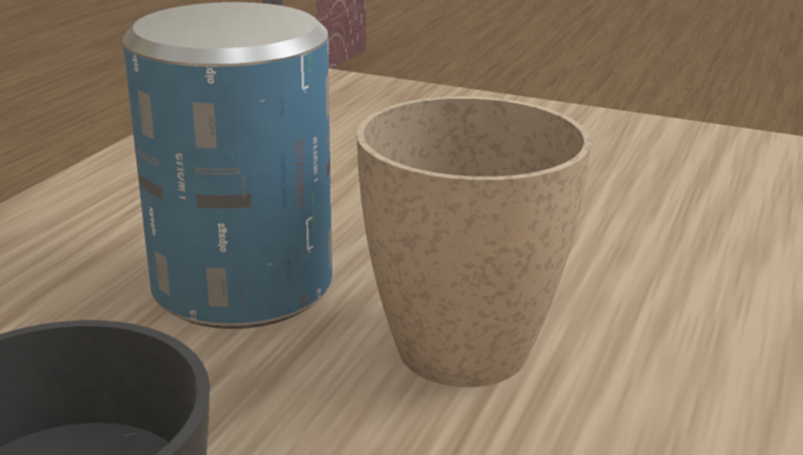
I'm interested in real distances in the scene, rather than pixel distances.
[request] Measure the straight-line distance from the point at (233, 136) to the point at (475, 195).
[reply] 0.094 meters.
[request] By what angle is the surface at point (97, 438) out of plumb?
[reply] 90 degrees.
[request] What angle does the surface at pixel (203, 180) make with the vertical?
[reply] 0 degrees.
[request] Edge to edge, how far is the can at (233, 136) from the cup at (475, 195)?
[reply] 0.023 meters.
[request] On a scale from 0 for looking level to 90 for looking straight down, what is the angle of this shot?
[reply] 26 degrees.
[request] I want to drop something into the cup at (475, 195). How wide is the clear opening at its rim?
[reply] 0.073 meters.
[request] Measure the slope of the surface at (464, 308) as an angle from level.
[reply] 79 degrees.
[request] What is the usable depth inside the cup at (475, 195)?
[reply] 0.083 meters.
